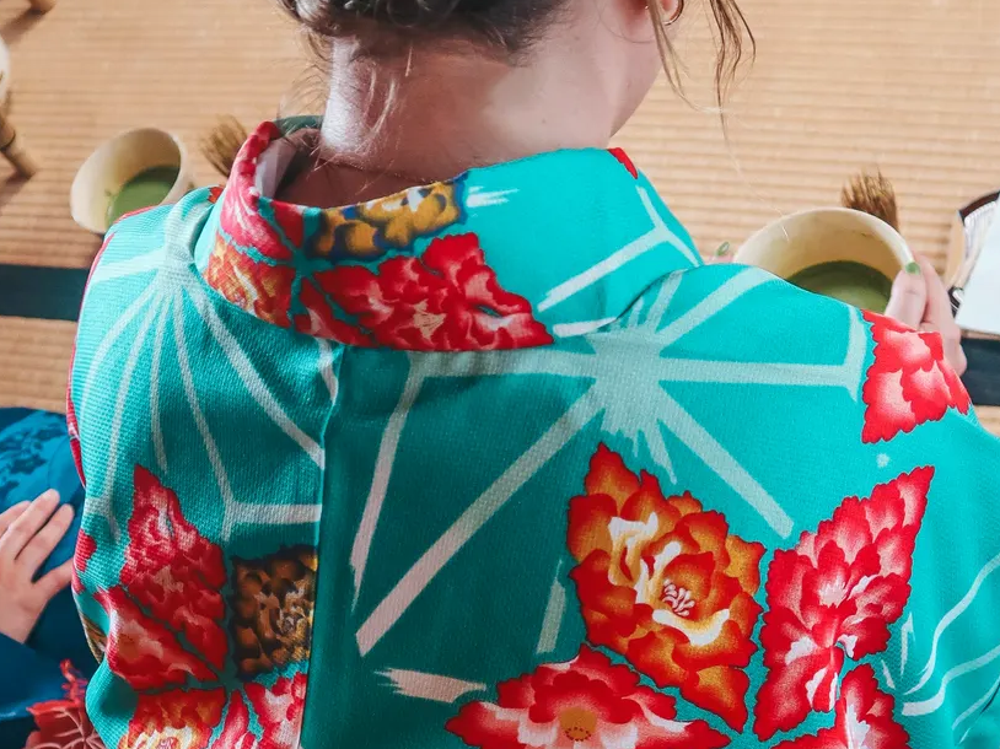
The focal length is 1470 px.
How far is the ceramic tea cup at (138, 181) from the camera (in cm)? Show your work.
Edge pixels: (69, 203), (184, 150)
Physical size ≈ 17.5 cm
Size in pixels = √((184 - 69)² + (203 - 150)²) = 127 px
Distance from the camera = focal length × physical size / size in pixels = 1470 × 17.5 / 127 = 202.6 cm
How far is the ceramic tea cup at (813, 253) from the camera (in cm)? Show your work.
Edge pixels: (736, 248), (888, 301)
Physical size ≈ 17.0 cm
Size in pixels = √((888 - 736)² + (301 - 248)²) = 161 px
Distance from the camera = focal length × physical size / size in pixels = 1470 × 17.0 / 161 = 155.2 cm
